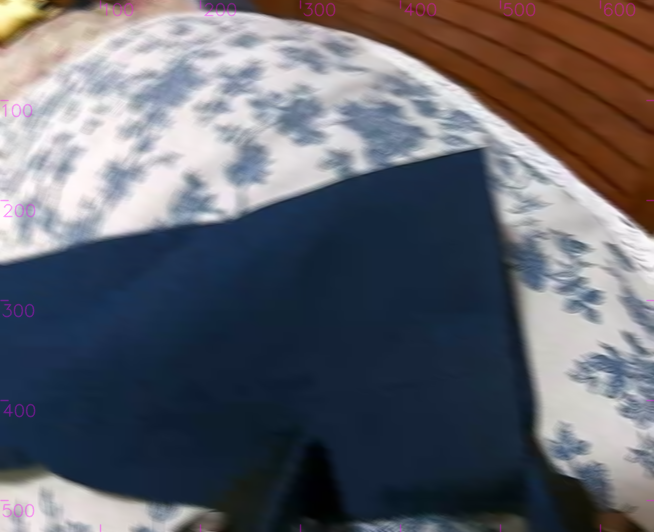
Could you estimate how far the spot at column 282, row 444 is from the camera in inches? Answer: 3.9 in
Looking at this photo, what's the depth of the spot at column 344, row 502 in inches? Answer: 4.1 in
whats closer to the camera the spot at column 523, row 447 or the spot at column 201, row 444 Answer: the spot at column 523, row 447
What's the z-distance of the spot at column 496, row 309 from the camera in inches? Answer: 4.9 in
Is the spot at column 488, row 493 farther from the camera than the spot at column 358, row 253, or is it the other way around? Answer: the spot at column 358, row 253
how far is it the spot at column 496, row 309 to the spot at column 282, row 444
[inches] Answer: 2.9 in
